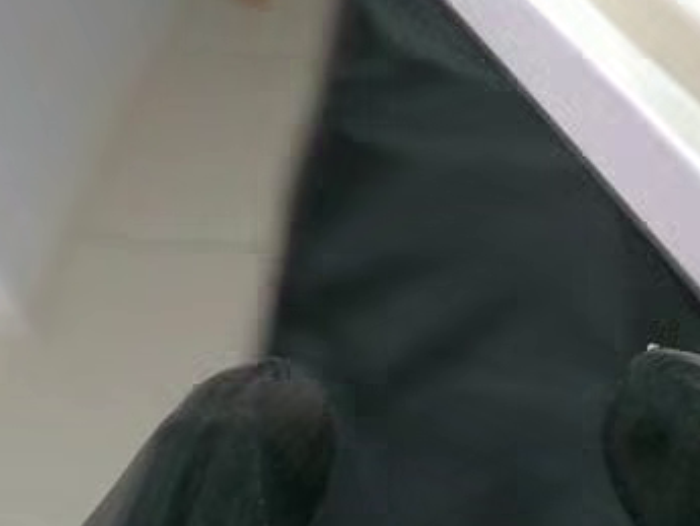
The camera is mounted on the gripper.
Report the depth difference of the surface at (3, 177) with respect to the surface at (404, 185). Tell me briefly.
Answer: 67 centimeters more distance.
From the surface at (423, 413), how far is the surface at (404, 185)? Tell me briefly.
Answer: Around 8 centimeters.
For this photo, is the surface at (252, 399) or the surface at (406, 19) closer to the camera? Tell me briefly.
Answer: The surface at (252, 399) is closer to the camera.
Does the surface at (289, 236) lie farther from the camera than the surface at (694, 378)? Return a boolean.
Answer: True
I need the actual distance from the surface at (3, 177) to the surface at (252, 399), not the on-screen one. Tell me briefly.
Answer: I get 93 centimeters.
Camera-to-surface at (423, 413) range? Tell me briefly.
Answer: Depth: 20 centimeters.
